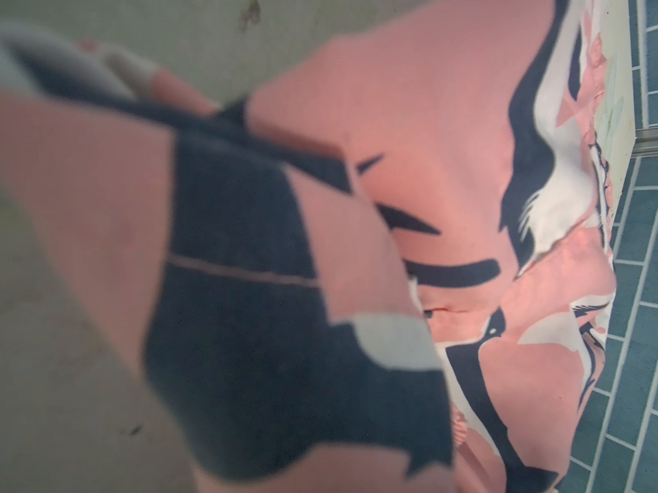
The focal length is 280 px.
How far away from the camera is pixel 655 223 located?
1.411ft

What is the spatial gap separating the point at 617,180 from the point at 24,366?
1.977 feet

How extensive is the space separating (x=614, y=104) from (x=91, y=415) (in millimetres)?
497

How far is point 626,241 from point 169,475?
26.73 inches

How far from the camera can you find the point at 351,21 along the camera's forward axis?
0.09m

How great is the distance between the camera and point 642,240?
17.24 inches

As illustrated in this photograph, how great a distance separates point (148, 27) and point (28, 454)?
0.09m

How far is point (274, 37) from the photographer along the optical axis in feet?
0.25

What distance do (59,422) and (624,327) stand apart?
0.68 m

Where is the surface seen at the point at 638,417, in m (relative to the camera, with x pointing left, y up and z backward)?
(-0.495, -0.256, -0.405)

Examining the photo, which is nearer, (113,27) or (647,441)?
(113,27)

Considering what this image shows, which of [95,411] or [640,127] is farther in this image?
[640,127]

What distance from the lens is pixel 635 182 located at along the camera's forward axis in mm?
455

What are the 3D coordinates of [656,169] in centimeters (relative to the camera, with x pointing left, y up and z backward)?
(-55.0, 12.1, -43.8)

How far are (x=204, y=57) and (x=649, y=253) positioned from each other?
0.67 metres

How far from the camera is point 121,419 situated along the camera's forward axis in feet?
0.22

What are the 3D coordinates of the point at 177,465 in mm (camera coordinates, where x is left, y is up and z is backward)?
(41, -56, -75)

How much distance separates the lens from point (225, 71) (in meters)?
0.07

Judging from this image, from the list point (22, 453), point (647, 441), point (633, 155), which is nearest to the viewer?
point (22, 453)

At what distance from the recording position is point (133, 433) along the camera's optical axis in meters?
0.07

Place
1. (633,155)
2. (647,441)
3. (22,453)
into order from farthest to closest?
(633,155) > (647,441) > (22,453)

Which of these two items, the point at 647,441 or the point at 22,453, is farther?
the point at 647,441

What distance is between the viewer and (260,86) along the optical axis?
0.07 meters
